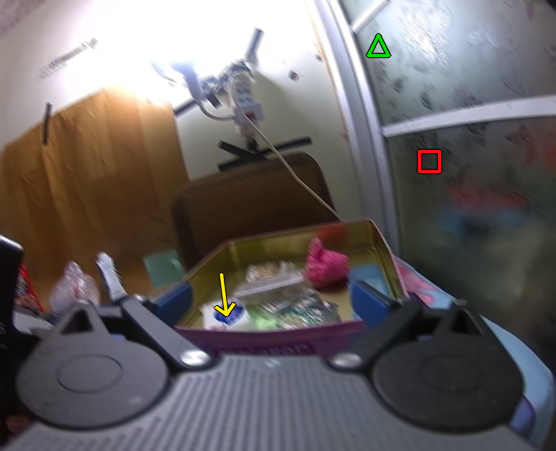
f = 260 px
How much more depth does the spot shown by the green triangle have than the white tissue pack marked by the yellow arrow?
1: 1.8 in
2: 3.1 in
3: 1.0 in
2
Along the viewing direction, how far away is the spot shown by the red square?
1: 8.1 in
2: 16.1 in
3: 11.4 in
2
